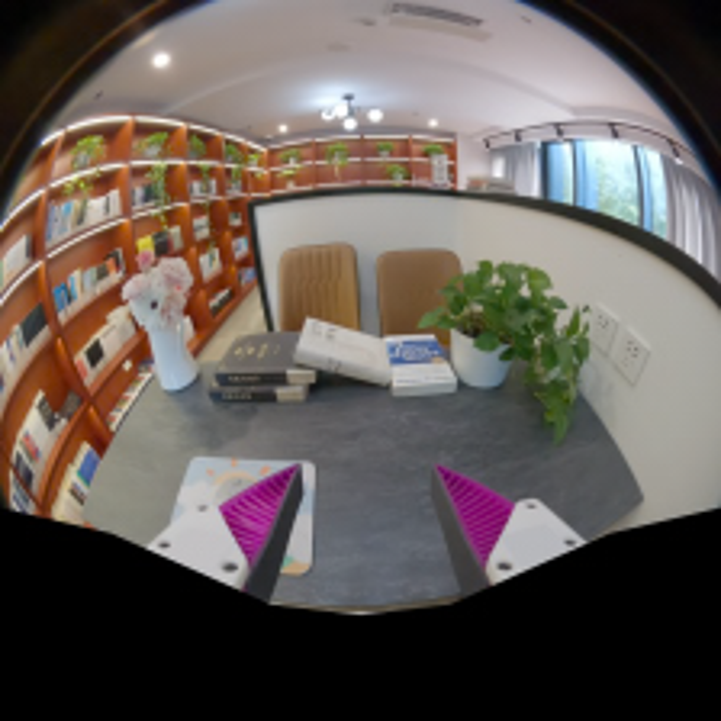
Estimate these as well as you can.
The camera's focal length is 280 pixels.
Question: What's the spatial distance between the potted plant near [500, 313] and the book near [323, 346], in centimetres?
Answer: The distance is about 36.0 cm.

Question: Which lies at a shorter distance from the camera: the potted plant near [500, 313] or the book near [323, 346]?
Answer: The potted plant is closer.

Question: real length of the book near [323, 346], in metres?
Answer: close to 0.204 m

